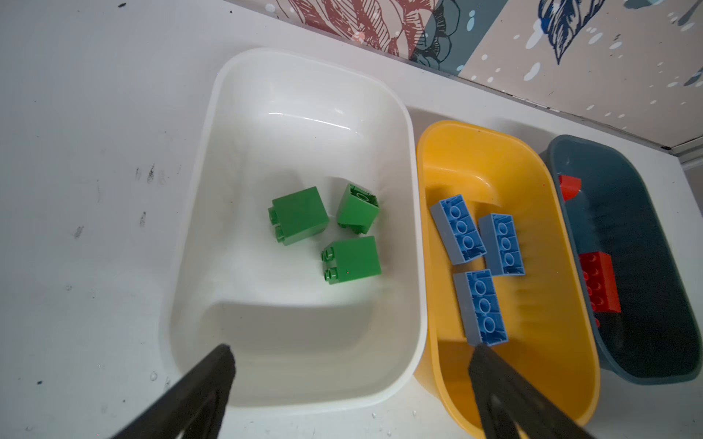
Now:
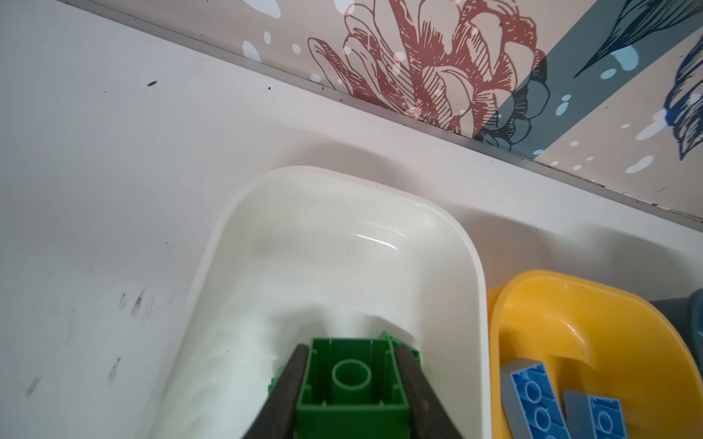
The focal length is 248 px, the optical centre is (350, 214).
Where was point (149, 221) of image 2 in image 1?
[146, 116]
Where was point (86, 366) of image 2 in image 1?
[119, 217]
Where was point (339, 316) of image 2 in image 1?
[314, 179]
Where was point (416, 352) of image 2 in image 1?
[374, 197]
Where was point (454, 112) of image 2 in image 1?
[391, 34]
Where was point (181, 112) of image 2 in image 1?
[155, 30]
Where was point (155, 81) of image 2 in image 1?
[124, 3]
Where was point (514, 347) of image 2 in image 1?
[443, 195]
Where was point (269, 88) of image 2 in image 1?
[231, 11]
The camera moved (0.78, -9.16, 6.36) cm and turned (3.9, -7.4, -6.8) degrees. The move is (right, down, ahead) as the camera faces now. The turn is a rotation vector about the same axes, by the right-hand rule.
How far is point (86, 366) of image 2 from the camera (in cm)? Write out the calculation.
Match in image 1: (119, 217)
Lens distortion: small, but non-square pixels can throw off triangulation
Estimated depth ≈ 15.3 cm
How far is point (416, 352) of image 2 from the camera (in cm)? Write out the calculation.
Match in image 1: (374, 197)
Lens distortion: small, but non-square pixels can throw off triangulation
Estimated depth ≈ 18.4 cm
